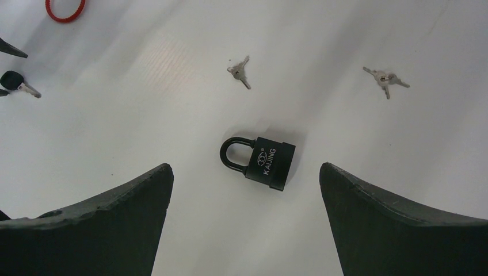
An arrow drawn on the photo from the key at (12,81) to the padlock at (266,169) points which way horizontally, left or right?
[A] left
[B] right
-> B
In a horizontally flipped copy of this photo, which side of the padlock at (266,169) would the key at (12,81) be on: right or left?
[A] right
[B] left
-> A
